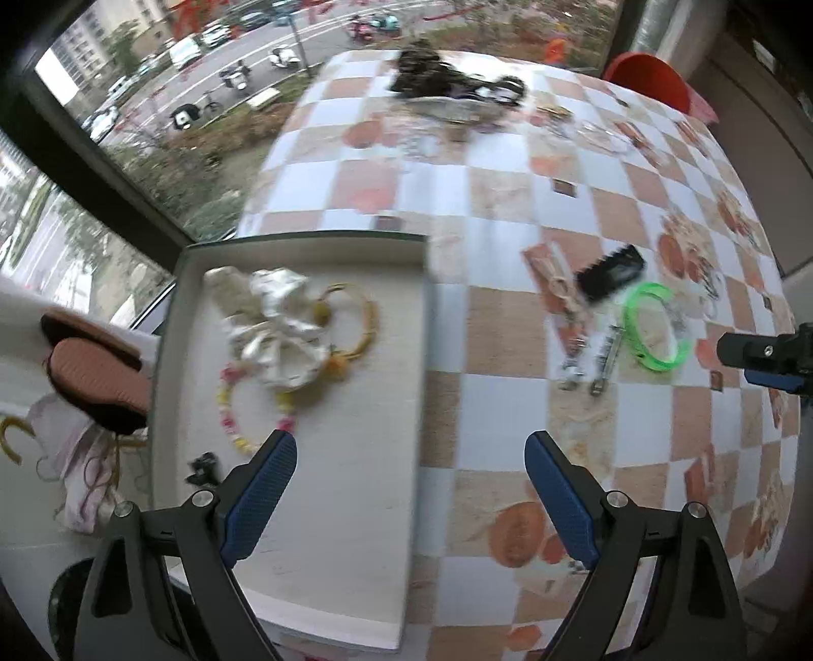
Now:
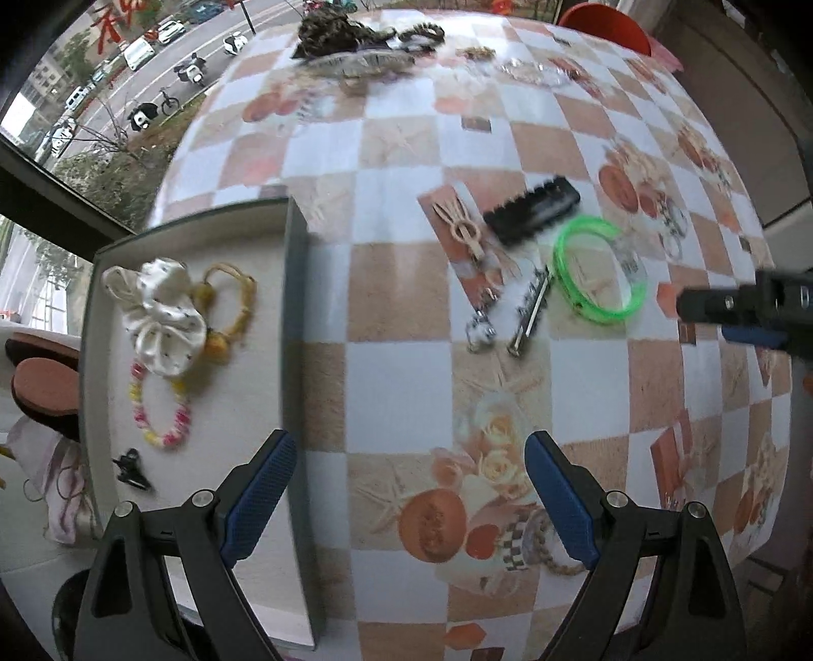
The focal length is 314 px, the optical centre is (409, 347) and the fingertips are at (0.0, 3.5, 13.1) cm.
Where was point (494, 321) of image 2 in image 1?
[581, 365]
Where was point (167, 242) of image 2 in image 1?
[277, 252]
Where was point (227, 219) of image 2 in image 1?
[354, 243]
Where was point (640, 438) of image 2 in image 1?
[677, 466]
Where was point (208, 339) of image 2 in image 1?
[330, 356]
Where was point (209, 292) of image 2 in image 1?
[326, 310]
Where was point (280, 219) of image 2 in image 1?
[415, 254]
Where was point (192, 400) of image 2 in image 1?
[298, 412]
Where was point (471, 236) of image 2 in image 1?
[565, 291]
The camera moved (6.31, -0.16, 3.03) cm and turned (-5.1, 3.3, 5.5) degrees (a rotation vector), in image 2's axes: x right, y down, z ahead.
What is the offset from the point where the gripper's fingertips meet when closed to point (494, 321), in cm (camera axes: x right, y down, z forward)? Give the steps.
Same point in image 1: (581, 365)
Lens distortion: too large to triangulate
Depth ≈ 18.8 cm
Right of the camera = (x − centre x) × depth / focal length = (494 − 409) × 18.8 / 314 = 5.1 cm
Down from the camera = (y − centre y) × depth / focal length = (321 − 347) × 18.8 / 314 = -1.6 cm
Offset = (right, down, depth) − fingertips = (5.1, -1.6, 18.8) − (0.0, 3.5, 13.1) = (5.1, -5.1, 5.7) cm
Between the fingers? no
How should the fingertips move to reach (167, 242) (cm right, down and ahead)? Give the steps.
Same point in image 1: (277, 252)
Lens distortion: too large to triangulate
Depth ≈ 18.1 cm
Right of the camera ≈ -18.9 cm
Down from the camera ≈ -8.2 cm
Offset = (right, down, depth) − fingertips = (-18.9, -8.2, 18.1) − (0.0, 3.5, 13.1) = (-18.9, -11.7, 5.0) cm
Between the fingers? no
